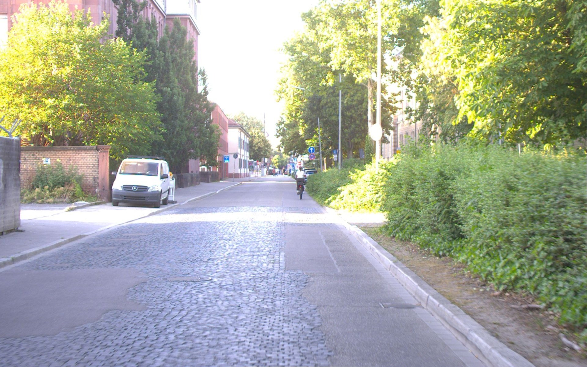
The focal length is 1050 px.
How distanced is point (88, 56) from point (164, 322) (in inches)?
1279

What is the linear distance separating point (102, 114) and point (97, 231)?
16313 mm

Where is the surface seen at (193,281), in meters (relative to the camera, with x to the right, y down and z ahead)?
(-1.41, 1.46, 15.06)

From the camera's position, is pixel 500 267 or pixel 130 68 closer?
pixel 500 267

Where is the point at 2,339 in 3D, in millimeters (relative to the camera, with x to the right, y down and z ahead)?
(-2806, 1538, 10162)

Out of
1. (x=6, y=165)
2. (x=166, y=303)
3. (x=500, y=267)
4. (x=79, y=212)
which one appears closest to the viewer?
(x=166, y=303)

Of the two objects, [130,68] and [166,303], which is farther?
[130,68]

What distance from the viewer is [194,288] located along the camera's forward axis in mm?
14155

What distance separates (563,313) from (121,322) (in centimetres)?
456

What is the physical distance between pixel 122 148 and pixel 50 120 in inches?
126

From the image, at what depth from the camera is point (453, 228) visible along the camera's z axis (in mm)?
18930

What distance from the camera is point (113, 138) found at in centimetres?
4405

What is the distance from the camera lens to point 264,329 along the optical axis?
35.5ft

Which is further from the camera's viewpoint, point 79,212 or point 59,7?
point 59,7

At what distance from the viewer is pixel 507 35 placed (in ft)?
81.0

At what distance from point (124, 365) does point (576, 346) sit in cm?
377

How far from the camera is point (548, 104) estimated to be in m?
24.0

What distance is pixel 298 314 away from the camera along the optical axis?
1199 cm

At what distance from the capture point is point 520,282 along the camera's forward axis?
468 inches

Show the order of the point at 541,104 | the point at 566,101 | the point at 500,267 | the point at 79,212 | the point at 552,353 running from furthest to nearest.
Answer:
1. the point at 79,212
2. the point at 566,101
3. the point at 541,104
4. the point at 500,267
5. the point at 552,353

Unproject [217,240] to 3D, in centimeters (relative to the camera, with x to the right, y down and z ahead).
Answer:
(-166, 136, 2358)

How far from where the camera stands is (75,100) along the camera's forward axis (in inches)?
1679

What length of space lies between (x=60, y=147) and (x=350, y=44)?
15.8 meters
